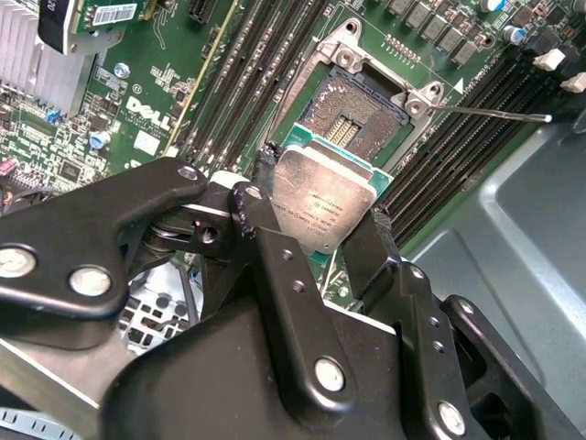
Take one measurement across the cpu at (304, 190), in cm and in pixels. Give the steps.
Real span ≈ 4.0 cm
Opposite edges: (274, 169), (354, 226)
Apparent span = √((354 - 274)² + (226 - 169)²) = 98 px
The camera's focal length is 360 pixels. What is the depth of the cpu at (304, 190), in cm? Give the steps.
Depth = focal length · real span / apparent span = 360 · 4.0 / 98 = 14.7 cm
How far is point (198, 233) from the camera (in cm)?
10.9
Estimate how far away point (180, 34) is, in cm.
18.5
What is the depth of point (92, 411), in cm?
5.5
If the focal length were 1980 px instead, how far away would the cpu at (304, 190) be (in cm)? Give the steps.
Depth = focal length · real span / apparent span = 1980 · 4.0 / 98 = 80.8 cm
